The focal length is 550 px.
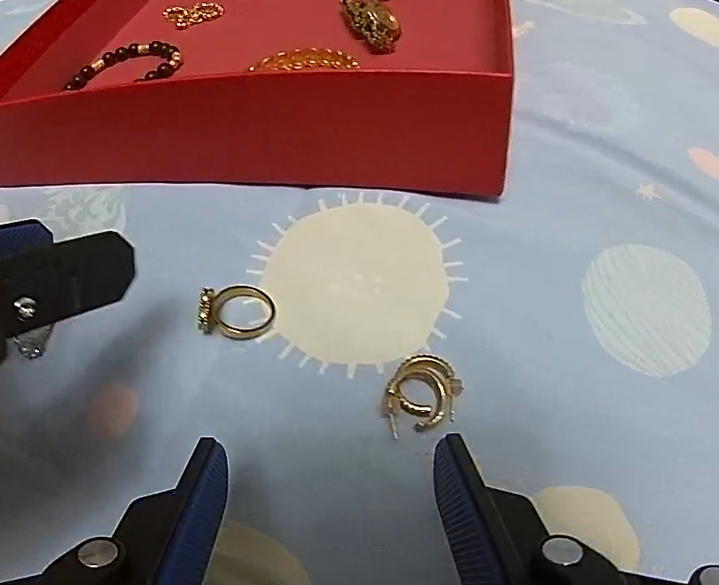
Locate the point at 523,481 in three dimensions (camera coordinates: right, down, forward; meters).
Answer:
(0.043, 0.048, 0.131)

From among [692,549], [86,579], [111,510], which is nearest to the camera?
[86,579]

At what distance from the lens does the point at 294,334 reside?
0.535 feet

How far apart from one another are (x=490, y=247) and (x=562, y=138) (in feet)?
0.209

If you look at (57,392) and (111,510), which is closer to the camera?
(111,510)

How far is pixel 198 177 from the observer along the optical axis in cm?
20.1

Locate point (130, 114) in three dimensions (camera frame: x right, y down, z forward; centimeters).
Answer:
(-8.1, -6.4, 17.6)

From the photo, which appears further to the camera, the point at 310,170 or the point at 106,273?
the point at 310,170

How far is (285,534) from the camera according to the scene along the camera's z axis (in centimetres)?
12.9

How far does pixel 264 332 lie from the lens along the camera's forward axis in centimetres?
16.4

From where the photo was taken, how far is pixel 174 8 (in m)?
0.304

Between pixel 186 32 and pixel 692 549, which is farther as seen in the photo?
pixel 186 32

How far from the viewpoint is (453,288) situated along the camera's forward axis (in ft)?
0.545

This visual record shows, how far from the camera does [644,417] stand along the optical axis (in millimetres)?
136

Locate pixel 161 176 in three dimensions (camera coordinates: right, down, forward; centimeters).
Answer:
(-7.7, -4.6, 20.2)

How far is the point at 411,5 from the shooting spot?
270 millimetres

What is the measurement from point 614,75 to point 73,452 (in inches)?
10.54

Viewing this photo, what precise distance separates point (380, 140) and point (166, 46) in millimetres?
173

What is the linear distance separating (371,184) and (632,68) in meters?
0.152

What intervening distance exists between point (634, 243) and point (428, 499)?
110mm

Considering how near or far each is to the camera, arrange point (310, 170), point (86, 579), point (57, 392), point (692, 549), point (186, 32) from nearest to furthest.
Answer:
point (86, 579) → point (692, 549) → point (57, 392) → point (310, 170) → point (186, 32)

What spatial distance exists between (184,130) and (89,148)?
1.88 inches

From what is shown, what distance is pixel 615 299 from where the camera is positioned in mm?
158
